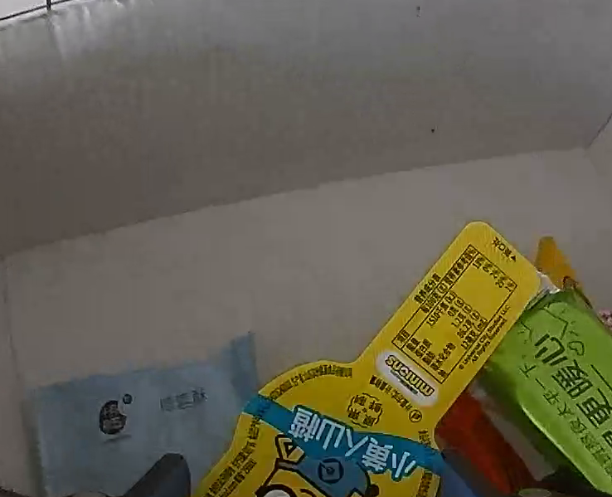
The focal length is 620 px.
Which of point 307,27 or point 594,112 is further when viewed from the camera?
point 594,112

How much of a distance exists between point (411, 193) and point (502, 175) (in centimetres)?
4.6

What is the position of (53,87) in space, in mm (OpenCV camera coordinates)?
(-73, -48, 166)

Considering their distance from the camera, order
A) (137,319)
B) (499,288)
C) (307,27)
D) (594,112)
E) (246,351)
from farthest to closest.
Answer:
1. (594,112)
2. (137,319)
3. (246,351)
4. (307,27)
5. (499,288)

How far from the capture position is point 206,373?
193 millimetres

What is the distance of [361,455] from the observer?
0.138m

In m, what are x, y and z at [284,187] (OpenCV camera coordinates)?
(-0.009, -0.025, 0.251)

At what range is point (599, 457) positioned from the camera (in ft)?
0.493

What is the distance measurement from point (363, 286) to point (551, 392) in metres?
0.093

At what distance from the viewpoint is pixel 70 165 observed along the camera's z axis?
0.198 m

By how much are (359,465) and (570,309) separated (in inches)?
3.48

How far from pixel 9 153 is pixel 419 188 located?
0.535ft

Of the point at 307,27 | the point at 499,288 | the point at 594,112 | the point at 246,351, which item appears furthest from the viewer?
the point at 594,112

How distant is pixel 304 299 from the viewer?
0.773ft

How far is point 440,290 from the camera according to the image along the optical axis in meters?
0.154

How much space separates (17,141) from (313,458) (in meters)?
0.130

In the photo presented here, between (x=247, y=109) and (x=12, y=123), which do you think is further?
(x=247, y=109)

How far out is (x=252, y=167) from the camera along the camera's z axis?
231mm

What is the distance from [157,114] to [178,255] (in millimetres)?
66

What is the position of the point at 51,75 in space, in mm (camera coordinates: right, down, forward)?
(-71, -50, 162)

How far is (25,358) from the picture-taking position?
214 mm

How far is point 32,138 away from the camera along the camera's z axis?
0.179 metres

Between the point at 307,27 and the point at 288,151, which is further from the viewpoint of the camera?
the point at 288,151
